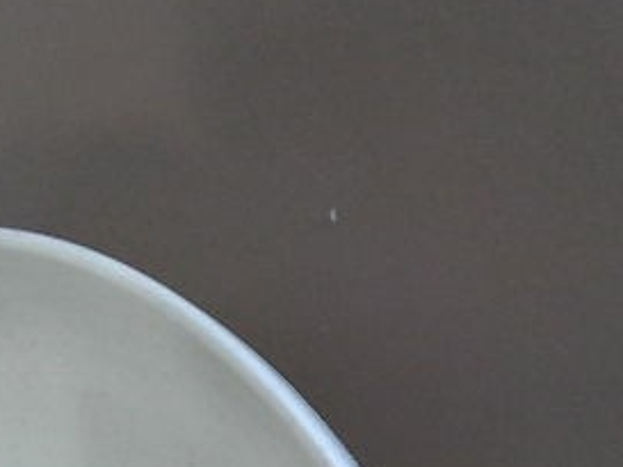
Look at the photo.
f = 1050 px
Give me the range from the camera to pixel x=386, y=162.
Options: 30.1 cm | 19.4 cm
19.4 cm
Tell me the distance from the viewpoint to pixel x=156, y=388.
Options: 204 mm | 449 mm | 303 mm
204 mm
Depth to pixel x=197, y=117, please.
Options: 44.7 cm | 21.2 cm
21.2 cm
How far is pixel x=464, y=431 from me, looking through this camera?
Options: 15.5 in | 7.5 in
7.5 in
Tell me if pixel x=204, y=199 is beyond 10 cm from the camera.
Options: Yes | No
Yes
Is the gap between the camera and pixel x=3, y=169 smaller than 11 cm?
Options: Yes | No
No
